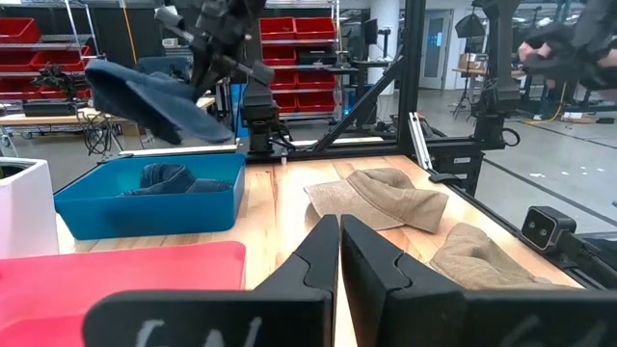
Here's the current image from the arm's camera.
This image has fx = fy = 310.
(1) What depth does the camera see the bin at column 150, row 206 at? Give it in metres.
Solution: 0.45
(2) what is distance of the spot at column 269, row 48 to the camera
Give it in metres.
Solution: 3.60
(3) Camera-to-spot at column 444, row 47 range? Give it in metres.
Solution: 4.17
